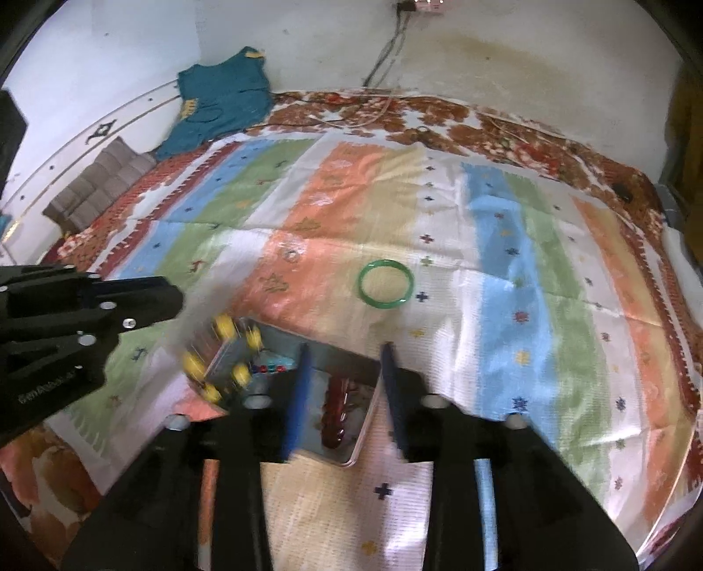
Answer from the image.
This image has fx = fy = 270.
Q1. Which one's nearer, the spot at pixel (254,135) or the spot at pixel (453,337)?
A1. It's the spot at pixel (453,337).

Q2. Would you say the spot at pixel (208,94) lies more than 60cm from where the camera is?
A2. yes

Q3. Find the depth of the spot at pixel (202,82).
A3. About 74.0cm.

Q4. Nearer to camera: the spot at pixel (253,417), or the spot at pixel (325,376)?
A4. That's the spot at pixel (253,417).

Q5. Need depth of the spot at pixel (567,260) from the camera.
A5. 37.3cm.

